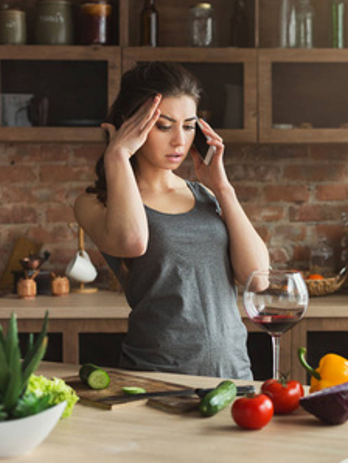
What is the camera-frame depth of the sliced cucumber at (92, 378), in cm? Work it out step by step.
Edge pixels: (79, 376), (109, 377)
Physical span across the view ≈ 6.0 cm
Apparent span = √((109 − 79)² + (377 − 376)²) = 30 px
Focal length ≈ 850 px
Depth = focal length × physical span / apparent span = 850 × 6.0 / 30 = 170.0 cm
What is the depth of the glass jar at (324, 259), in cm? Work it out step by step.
Edge pixels: (323, 236), (323, 276)
Physical span across the view ≈ 17.4 cm
Apparent span = 276 − 236 = 40 px
Depth = focal length × physical span / apparent span = 850 × 17.4 / 40 = 369.7 cm
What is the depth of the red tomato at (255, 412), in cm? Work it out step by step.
Edge pixels: (230, 412), (273, 412)
Physical span across the view ≈ 7.0 cm
Apparent span = 273 − 230 = 43 px
Depth = focal length × physical span / apparent span = 850 × 7.0 / 43 = 138.4 cm
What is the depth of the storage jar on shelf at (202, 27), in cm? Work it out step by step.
Edge pixels: (202, 2), (202, 47)
Physical span across the view ≈ 18.6 cm
Apparent span = 47 − 2 = 45 px
Depth = focal length × physical span / apparent span = 850 × 18.6 / 45 = 351.3 cm
